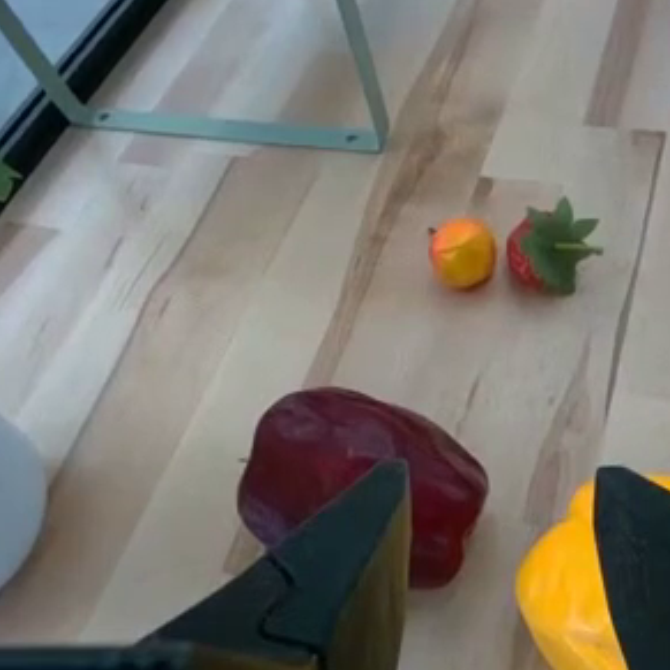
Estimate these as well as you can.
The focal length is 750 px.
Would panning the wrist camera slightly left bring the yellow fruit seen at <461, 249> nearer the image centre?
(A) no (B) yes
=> A
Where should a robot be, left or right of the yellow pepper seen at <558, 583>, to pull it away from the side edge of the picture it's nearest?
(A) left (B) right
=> A
